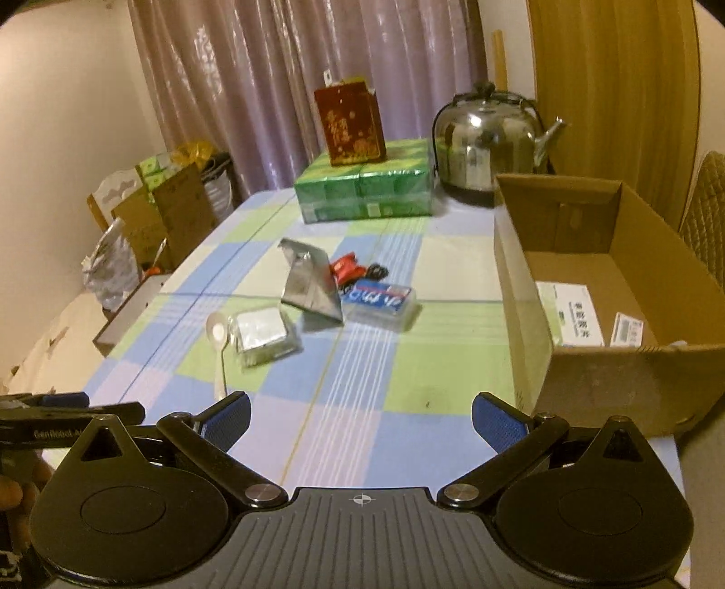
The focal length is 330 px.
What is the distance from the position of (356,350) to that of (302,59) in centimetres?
147.3

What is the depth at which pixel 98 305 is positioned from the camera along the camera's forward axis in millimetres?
1156

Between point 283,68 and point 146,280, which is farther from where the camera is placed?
point 283,68

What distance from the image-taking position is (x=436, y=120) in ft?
2.066

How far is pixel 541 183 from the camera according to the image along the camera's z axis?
1.307 ft

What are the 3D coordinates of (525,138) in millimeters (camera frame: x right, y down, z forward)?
(309, -329, 519)

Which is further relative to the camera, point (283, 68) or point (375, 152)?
point (283, 68)

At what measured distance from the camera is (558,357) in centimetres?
18.4

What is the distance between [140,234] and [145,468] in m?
1.426

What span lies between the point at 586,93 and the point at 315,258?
0.702 m

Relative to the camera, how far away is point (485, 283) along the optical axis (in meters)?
0.444

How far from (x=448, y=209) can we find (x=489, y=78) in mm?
961

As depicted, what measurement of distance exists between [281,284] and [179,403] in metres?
0.246

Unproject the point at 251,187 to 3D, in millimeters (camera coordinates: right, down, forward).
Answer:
(-599, -702, 1716)

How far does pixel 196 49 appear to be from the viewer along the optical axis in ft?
4.024

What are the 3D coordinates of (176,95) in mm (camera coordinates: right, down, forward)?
(-1066, -1266, 1448)

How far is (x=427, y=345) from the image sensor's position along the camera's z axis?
0.381 metres

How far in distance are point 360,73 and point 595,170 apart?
114.3 cm

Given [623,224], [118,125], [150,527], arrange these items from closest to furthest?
[150,527]
[623,224]
[118,125]

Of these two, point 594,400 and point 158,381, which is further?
point 158,381

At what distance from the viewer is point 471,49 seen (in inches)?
41.88

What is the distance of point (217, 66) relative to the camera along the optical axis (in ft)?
4.234

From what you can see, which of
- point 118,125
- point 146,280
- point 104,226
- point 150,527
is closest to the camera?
point 150,527
